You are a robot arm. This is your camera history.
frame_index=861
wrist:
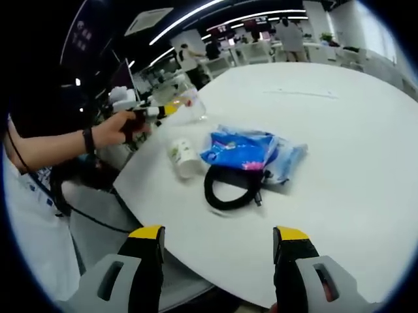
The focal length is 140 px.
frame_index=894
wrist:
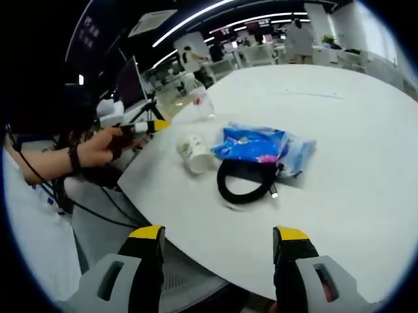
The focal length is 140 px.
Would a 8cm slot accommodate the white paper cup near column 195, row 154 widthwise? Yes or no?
yes
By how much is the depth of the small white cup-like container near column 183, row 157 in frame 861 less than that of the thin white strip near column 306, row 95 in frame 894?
9.3cm
